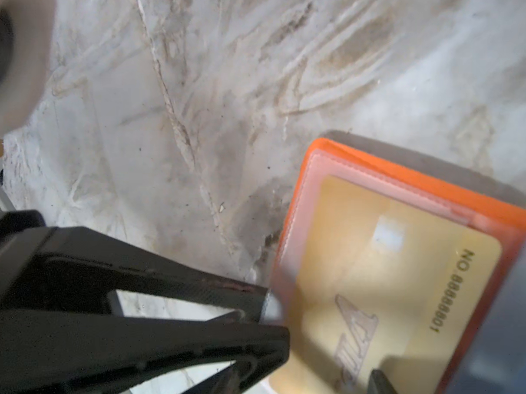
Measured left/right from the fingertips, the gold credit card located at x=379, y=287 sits 0.025 metres to the right.
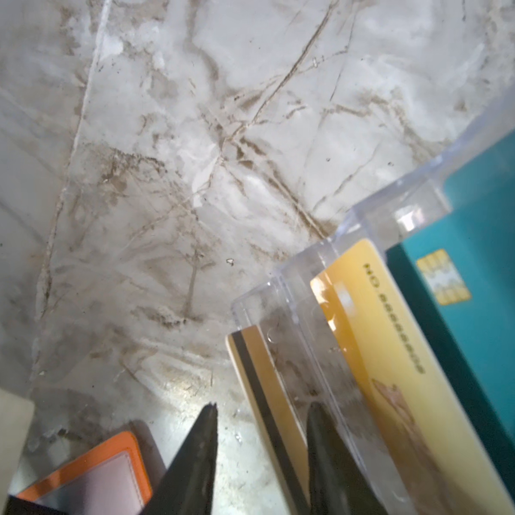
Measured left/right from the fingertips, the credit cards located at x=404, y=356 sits 0.034 metres to the right.
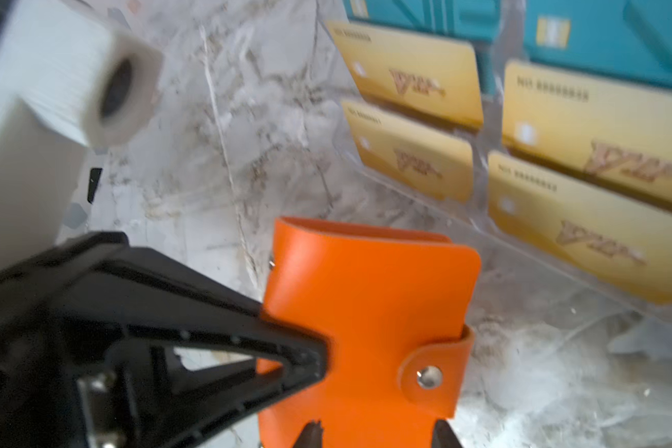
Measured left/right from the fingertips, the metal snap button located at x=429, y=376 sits 0.021 metres to the right.
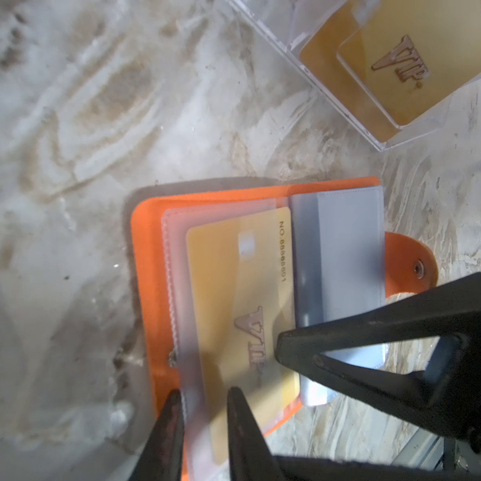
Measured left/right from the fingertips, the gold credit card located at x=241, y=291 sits 0.015 metres to the right.
